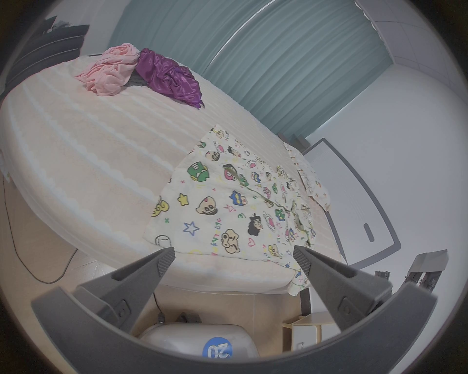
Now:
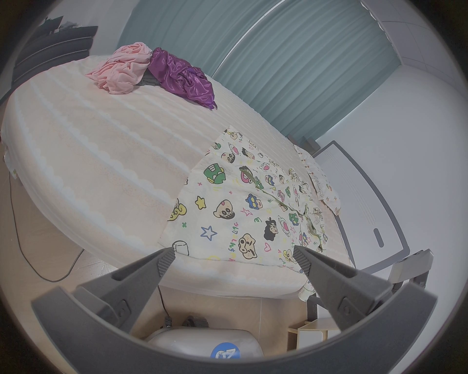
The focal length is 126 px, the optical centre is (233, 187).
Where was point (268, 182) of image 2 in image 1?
[254, 179]
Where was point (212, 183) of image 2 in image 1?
[195, 181]
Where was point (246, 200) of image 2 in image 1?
[230, 197]
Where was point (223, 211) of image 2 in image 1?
[206, 207]
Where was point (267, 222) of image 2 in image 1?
[251, 218]
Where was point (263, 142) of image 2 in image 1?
[251, 140]
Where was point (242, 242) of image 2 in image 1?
[225, 237]
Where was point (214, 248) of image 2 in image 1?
[197, 243]
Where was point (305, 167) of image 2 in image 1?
[294, 164]
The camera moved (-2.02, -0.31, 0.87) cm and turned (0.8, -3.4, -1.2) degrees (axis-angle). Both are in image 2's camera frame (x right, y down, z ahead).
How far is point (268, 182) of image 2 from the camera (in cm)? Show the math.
In image 1: (254, 179)
Lens distortion: small
With the camera's turn undone = (254, 179) rotated by (-0.8, 3.4, 1.2) degrees = (262, 181)
Parallax in x = 262 - 268 = -6 px, too small to triangulate
Depth ≈ 40.8 cm
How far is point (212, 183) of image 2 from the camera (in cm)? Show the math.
In image 1: (195, 181)
Lens distortion: small
With the camera's turn undone = (195, 181) rotated by (-0.8, 3.4, 1.2) degrees = (203, 182)
Parallax in x = 203 - 212 = -9 px, too small to triangulate
Depth ≈ 24.7 cm
